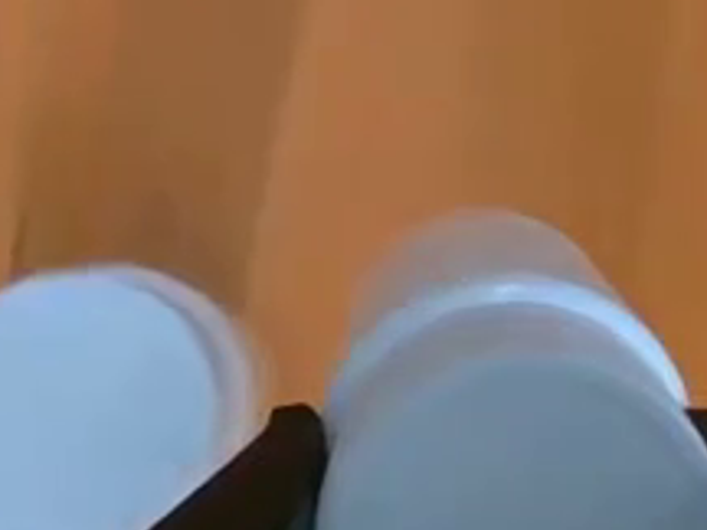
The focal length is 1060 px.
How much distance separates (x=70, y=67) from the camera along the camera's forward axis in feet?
0.667

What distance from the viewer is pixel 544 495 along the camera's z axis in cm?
8.4

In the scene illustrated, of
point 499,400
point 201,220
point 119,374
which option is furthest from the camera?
point 201,220

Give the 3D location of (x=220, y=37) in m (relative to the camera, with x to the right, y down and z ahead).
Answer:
(-0.025, -0.043, 0.204)

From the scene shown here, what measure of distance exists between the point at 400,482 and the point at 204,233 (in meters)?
0.123

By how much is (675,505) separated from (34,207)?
0.484 feet

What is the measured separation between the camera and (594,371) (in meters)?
0.083

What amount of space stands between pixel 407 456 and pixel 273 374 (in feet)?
0.381

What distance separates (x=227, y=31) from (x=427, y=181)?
0.157 ft

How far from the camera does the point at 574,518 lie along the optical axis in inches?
3.31

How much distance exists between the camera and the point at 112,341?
128 millimetres

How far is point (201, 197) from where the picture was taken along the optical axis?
0.201 m

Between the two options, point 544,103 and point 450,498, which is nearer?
point 450,498

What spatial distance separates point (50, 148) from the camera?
20.2 cm

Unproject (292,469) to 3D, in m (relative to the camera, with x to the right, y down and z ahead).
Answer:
(-0.005, 0.017, 0.090)

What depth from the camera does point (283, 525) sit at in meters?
0.079

